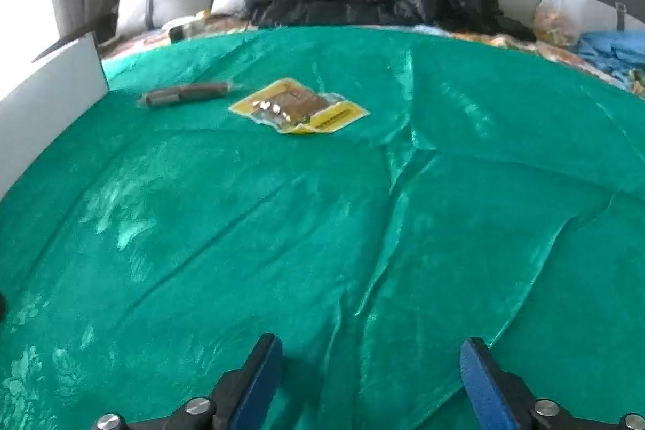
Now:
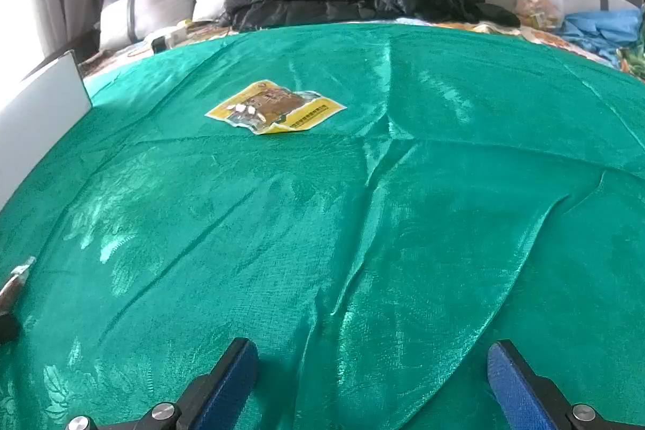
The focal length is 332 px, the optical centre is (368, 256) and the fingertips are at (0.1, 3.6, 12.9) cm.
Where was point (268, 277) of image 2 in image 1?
[292, 274]
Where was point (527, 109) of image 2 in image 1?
[543, 127]
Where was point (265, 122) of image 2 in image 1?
[290, 121]
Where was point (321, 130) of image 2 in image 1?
[345, 134]
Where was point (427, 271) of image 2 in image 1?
[446, 279]
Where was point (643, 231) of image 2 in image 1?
out of view
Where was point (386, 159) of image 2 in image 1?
[409, 168]
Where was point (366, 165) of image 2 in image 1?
[390, 172]
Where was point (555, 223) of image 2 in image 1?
[565, 241]
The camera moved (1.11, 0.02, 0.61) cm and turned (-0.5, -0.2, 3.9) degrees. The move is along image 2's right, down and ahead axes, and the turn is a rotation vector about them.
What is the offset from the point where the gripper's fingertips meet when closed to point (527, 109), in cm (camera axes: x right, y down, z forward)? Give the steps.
In image 1: (543, 127)
Lens distortion: too large to triangulate
Estimated depth ≈ 23.8 cm
Right of the camera ≈ 13.5 cm
Down from the camera ≈ -12.6 cm
Offset = (right, down, depth) - fingertips = (13.5, -12.6, 23.8) - (0.1, 3.6, 12.9) = (13.4, -16.2, 10.9) cm
Between the fingers? no
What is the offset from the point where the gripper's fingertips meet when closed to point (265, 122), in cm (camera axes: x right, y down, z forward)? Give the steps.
In image 1: (290, 121)
Lens distortion: too large to triangulate
Estimated depth ≈ 21.8 cm
Right of the camera ≈ -7.5 cm
Down from the camera ≈ -9.8 cm
Offset = (right, down, depth) - fingertips = (-7.5, -9.8, 21.8) - (0.1, 3.6, 12.9) = (-7.6, -13.4, 8.9) cm
Between the fingers? no
